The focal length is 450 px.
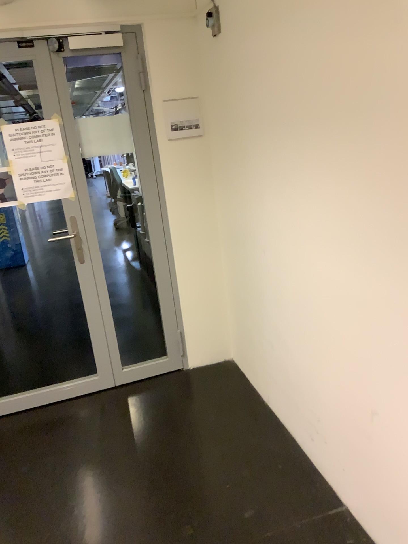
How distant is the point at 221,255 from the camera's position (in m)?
2.90

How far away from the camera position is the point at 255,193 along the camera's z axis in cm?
217

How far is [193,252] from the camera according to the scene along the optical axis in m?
2.85

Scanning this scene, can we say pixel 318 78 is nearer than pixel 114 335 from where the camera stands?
Yes

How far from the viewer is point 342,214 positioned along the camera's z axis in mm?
1482

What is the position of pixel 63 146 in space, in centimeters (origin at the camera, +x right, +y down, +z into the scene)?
(-77, -66, 249)

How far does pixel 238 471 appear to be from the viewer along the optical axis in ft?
6.92

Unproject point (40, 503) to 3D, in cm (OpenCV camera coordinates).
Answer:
(-74, 108, 206)

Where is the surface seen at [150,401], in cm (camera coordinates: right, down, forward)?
(-32, 82, 273)

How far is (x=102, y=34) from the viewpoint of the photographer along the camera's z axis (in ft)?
7.75

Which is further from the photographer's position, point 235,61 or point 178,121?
point 178,121

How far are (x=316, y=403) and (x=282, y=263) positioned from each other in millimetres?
624

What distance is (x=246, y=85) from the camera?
2.01 m

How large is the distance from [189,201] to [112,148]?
54 cm

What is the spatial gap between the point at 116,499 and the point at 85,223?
1.47 meters

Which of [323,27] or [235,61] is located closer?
[323,27]

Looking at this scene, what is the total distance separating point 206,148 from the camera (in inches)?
106

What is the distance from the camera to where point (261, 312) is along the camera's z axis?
239 cm

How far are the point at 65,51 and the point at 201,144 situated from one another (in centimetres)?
88

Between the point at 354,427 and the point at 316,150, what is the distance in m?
1.01

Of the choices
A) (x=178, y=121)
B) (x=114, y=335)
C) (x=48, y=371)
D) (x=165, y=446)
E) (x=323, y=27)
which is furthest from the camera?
(x=114, y=335)

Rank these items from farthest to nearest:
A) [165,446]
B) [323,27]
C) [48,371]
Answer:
[48,371]
[165,446]
[323,27]

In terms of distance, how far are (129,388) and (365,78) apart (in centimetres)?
230
